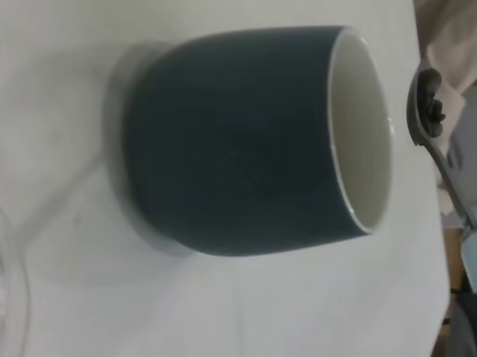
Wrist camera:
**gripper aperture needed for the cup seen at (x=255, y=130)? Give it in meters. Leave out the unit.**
0.117

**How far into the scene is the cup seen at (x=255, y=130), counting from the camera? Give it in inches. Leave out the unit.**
8.3

